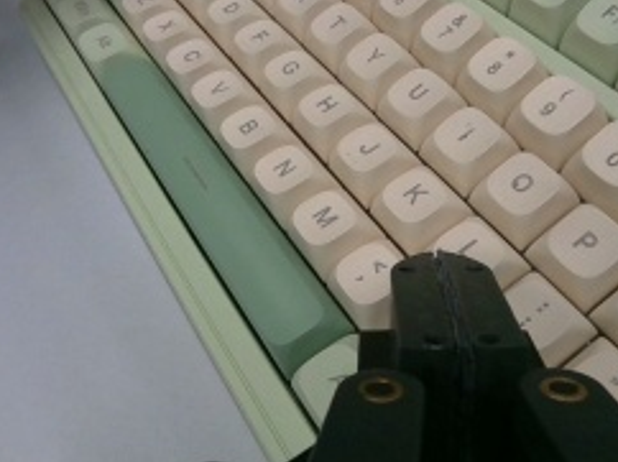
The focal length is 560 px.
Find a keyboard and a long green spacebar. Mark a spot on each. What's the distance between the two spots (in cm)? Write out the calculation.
Keyboard: pixel (353, 113), depth ~ 14.1 cm
Long green spacebar: pixel (294, 317), depth ~ 11.8 cm
Gap in the image plane ~ 5.1 cm
Depth gap = 14.1 - 11.8 = 2.3 cm
Distance = sqrt(gap in the image plane**2 + depth gap**2) = sqrt(5.1**2 + 2.3**2) = 5.6 cm
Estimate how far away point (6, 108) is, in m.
0.213
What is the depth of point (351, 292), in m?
0.117
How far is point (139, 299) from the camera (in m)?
0.160
